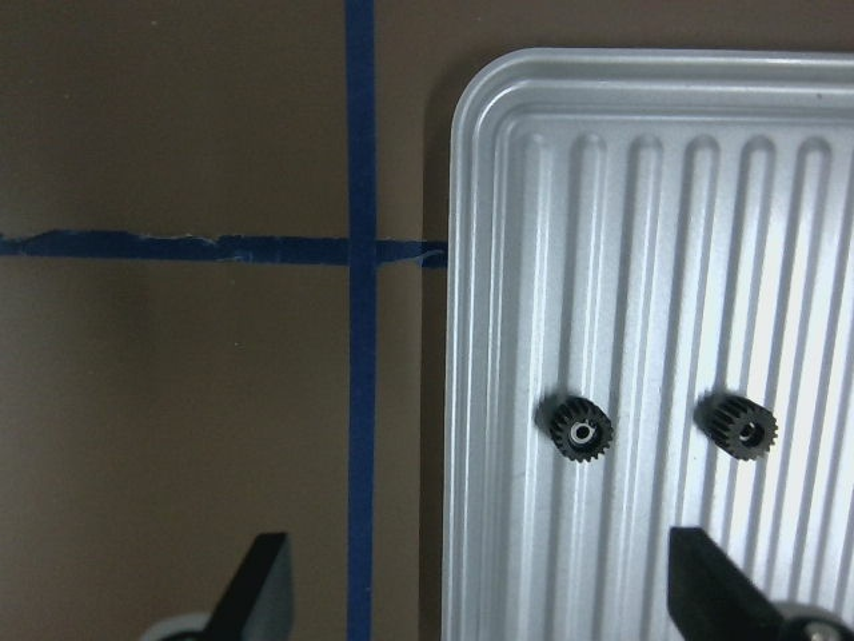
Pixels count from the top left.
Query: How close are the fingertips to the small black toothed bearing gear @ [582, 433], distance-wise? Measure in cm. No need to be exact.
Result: Roughly 9 centimeters
